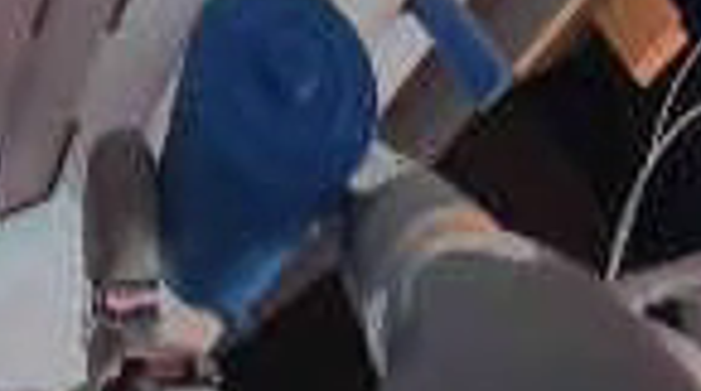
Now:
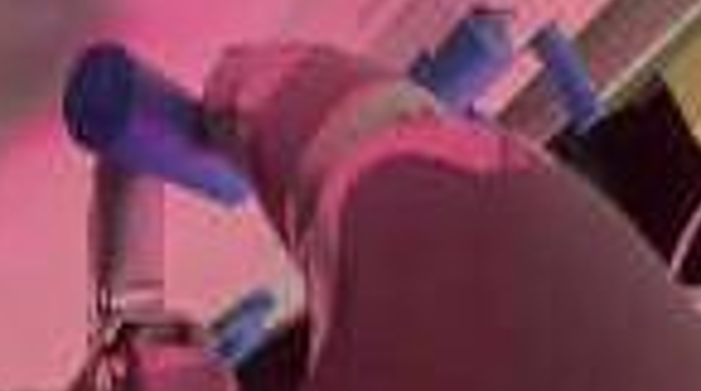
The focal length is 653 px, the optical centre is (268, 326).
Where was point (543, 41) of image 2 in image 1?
[430, 4]
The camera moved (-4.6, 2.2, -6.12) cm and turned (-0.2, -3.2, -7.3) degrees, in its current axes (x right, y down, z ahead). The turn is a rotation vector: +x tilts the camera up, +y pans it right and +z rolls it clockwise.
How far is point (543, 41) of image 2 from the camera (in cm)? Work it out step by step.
Match in image 1: (430, 4)
Lens distortion: too large to triangulate
Depth by eye: about 27.4 cm
